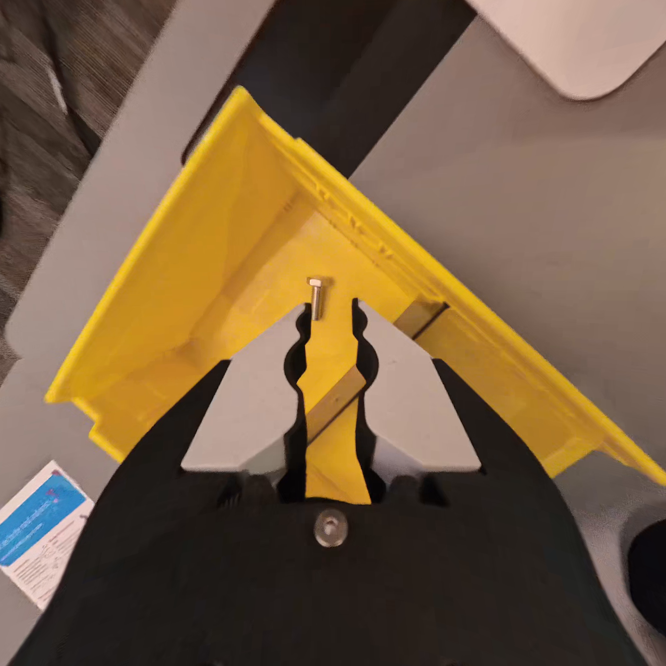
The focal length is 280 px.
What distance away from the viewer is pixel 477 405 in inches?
3.06

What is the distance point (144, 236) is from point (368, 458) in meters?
0.153

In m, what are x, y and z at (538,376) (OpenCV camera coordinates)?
(0.108, 0.023, 0.147)

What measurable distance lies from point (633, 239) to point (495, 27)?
0.584ft

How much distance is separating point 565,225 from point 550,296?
0.052 m

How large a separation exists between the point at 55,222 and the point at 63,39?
56.5 cm

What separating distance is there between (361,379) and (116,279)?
0.159m

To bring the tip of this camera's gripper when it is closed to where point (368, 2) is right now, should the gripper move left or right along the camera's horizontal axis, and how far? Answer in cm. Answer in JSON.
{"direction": "right", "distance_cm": 2.5}

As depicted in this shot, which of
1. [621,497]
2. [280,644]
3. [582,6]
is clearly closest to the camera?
[280,644]

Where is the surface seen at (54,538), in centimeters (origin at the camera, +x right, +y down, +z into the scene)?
(-37.0, 27.4, 37.2)

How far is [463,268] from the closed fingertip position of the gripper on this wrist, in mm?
133

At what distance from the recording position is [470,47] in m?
0.196

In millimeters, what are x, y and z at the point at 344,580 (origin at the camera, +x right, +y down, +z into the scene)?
(2, 38, 43)

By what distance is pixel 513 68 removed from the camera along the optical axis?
19.5 centimetres

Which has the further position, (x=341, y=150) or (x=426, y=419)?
(x=341, y=150)

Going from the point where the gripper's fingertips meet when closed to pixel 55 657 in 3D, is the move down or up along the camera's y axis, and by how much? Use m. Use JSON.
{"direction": "down", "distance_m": 0.059}

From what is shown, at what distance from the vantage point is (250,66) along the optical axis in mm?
216

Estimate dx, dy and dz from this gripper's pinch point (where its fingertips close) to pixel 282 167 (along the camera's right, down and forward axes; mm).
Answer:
(-33, -92, 30)

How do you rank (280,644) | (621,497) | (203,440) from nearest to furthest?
(280,644) < (203,440) < (621,497)

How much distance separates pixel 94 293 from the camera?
27.3 centimetres

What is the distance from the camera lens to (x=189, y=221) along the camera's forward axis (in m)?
0.159

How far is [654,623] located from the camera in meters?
0.251

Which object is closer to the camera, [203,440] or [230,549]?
[230,549]

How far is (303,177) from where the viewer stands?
16.8 centimetres

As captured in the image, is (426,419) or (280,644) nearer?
(280,644)

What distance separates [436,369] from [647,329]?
244 mm

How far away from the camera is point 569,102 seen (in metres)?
0.194
